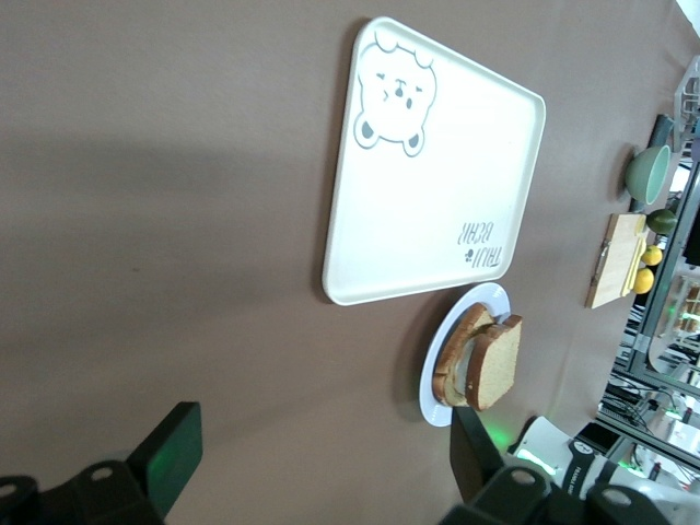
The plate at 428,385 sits 21.7 inches from the camera.
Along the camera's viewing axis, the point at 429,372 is 21.4 inches out.
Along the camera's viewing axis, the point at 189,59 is 11.0 inches out.
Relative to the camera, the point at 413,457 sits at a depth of 25.4 inches.
